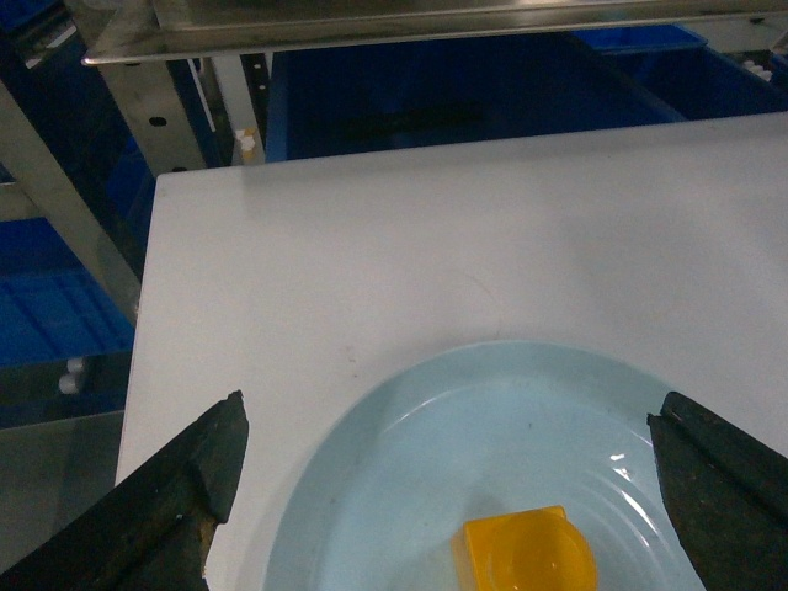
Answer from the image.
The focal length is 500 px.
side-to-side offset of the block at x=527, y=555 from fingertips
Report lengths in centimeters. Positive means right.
2.3
